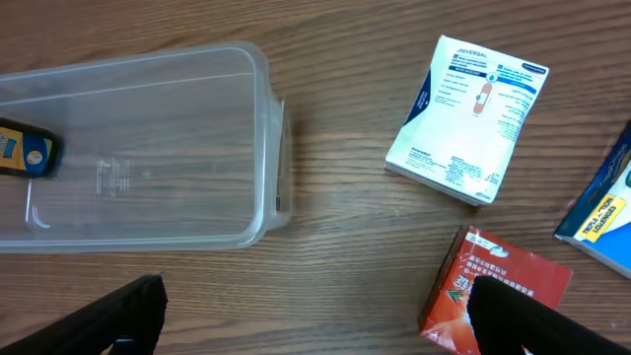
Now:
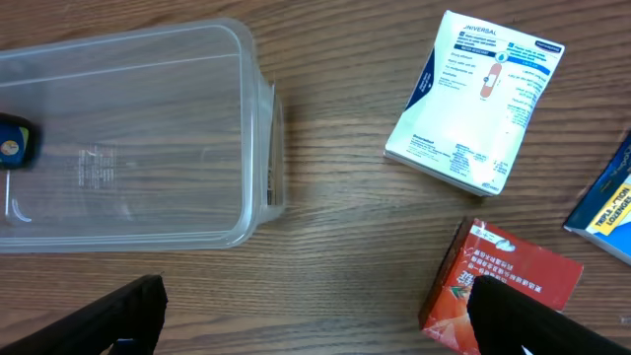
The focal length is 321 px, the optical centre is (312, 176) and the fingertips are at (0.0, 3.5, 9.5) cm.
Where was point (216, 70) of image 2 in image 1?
[230, 87]
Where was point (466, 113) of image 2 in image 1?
[461, 127]
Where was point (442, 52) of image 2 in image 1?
[437, 73]
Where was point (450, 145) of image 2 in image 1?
[445, 157]
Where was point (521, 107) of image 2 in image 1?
[510, 123]
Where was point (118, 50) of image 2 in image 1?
[142, 69]
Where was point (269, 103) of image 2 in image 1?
[279, 118]
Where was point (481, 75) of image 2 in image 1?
[474, 93]
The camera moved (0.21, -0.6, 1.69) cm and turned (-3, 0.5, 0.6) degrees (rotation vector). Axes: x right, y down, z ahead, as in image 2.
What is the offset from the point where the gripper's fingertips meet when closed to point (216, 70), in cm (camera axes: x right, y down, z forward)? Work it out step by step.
In image 1: (230, 87)
Lens distortion: small
Corrected for the turn = (230, 87) rotated by (3, -0.5, -0.6) degrees = (225, 69)
Parallax in x = 225 - 216 = 9 px, too small to triangulate
Depth by eye ≈ 24.6 cm
Right of the camera = (x - centre x) · depth / focal length = (216 - 312) · 24.6 / 321 = -7.4 cm
Down from the camera = (y - centre y) · depth / focal length = (70 - 176) · 24.6 / 321 = -8.1 cm
From the fingertips = (right, down, depth) - fingertips = (-7.4, -8.1, 24.6) - (0.0, 3.5, 9.5) = (-7.4, -11.6, 15.1) cm
Between the fingers? no
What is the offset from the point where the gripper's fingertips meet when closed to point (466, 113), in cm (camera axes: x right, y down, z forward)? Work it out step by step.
In image 1: (461, 127)
Lens distortion: small
Corrected for the turn = (461, 127) rotated by (3, -0.5, -0.6) degrees = (458, 108)
Parallax in x = 458 - 466 = -8 px, too small to triangulate
Depth by eye ≈ 21.5 cm
Right of the camera = (x - centre x) · depth / focal length = (466 - 312) · 21.5 / 321 = 10.3 cm
Down from the camera = (y - centre y) · depth / focal length = (113 - 176) · 21.5 / 321 = -4.2 cm
From the fingertips = (right, down, depth) - fingertips = (10.3, -4.2, 21.5) - (0.0, 3.5, 9.5) = (10.3, -7.7, 12.0) cm
Between the fingers? no
